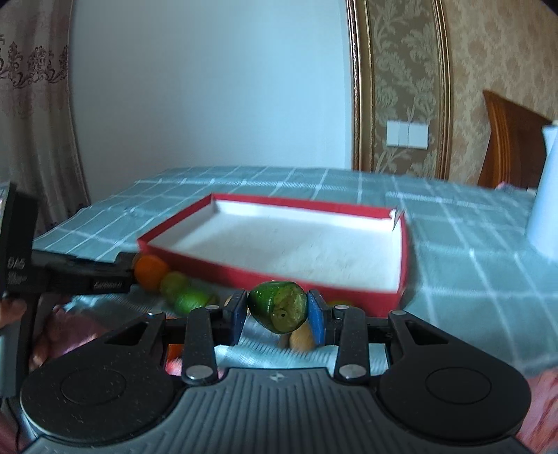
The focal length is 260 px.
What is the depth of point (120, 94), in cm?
87.1
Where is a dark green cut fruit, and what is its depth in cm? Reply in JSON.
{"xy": [278, 305], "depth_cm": 12.7}
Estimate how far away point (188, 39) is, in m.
0.780
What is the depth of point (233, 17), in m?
0.737
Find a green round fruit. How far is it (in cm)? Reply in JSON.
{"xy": [175, 283], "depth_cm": 23.7}
